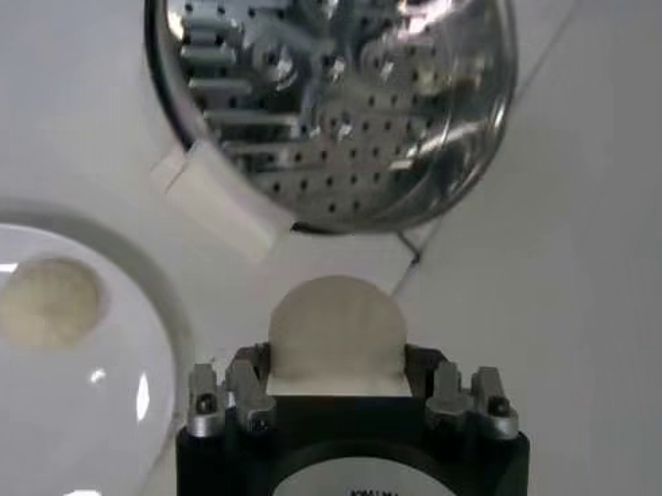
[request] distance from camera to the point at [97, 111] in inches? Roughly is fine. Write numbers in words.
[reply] seventeen inches
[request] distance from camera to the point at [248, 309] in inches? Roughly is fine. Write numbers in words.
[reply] twenty inches
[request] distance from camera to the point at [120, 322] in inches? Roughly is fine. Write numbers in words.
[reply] seventeen inches
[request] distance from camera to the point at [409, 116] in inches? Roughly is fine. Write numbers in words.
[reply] seventeen inches
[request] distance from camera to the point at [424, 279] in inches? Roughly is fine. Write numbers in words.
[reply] twenty-four inches
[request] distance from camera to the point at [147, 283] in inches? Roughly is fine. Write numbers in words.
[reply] eighteen inches
